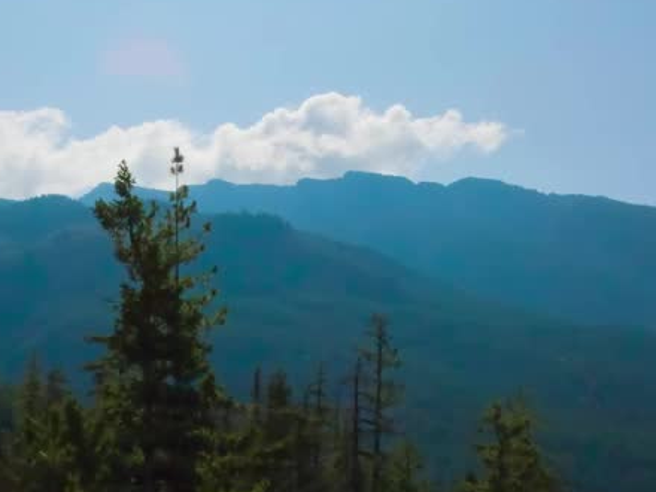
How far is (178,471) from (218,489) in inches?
39.5

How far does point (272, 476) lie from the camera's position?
128ft

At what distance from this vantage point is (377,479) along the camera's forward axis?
30.0 metres

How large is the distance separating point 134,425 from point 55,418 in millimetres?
1638

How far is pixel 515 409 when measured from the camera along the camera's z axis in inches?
1066

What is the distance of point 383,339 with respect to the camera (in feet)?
83.9

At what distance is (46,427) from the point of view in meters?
17.0

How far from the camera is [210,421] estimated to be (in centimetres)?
1681

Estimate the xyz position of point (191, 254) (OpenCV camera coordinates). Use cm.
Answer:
(-245, 16, 1646)

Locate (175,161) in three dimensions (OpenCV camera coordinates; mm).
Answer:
(-2915, -1578, 17493)

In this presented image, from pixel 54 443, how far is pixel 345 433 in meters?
13.9

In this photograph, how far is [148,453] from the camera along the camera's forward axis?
15944 mm

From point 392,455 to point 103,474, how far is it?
21.2m

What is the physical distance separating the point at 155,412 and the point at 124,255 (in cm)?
290

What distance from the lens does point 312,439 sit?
43.8 m

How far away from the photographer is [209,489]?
16177 millimetres

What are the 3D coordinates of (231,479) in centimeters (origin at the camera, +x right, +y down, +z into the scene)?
(-183, 446, 1742)
